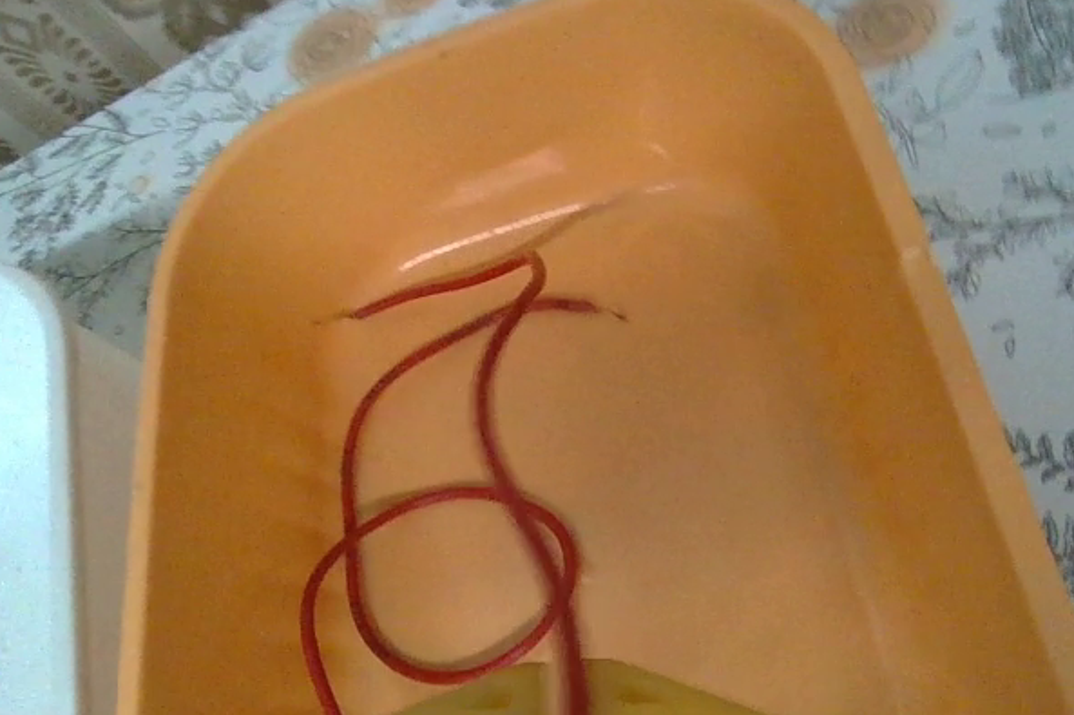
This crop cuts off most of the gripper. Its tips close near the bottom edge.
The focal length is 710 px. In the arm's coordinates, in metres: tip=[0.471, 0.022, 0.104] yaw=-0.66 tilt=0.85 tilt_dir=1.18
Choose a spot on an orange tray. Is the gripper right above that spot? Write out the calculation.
Orange tray: pixel (772, 457)
Where the gripper would land: (667, 699)
Error right in the picture ≈ 0.031 m
Error up in the picture ≈ 0.057 m
Picture right, in the arm's axes = (cos(yaw), sin(yaw)) = (cos(-0.66), sin(-0.66)) = (0.790, -0.613)
Picture up, in the arm's axes = (-sin(yaw), cos(yaw)) = (0.613, 0.790)
Move = error right × picture right + error up × picture up = 0.031 × (0.790, -0.613) + 0.057 × (0.613, 0.790) = (0.059, 0.026) m
New position = tip + move = (0.471, 0.022) + (0.059, 0.026) = (0.530, 0.048) m
Distance to move = √(0.059² + 0.026²) = 0.064 m
Lined up (within 0.02 m)? 0.064 ≥ 0.02, so no
